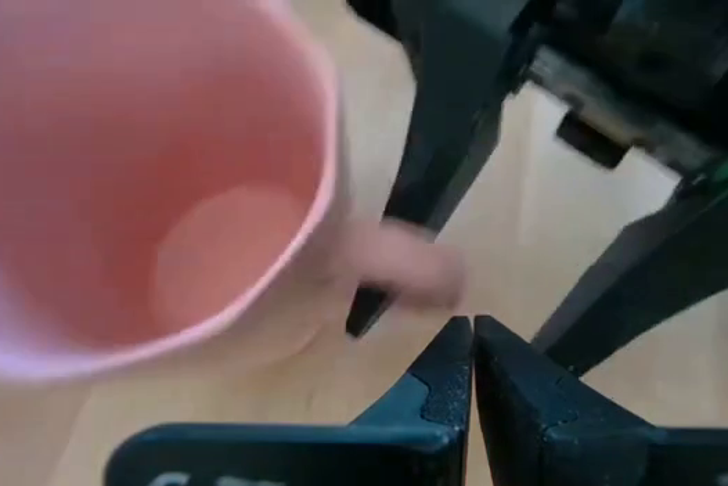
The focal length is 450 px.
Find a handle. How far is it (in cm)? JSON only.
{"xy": [413, 270], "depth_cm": 10.3}
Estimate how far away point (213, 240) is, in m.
0.172
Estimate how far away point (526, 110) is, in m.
0.223
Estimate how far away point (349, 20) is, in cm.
22.7
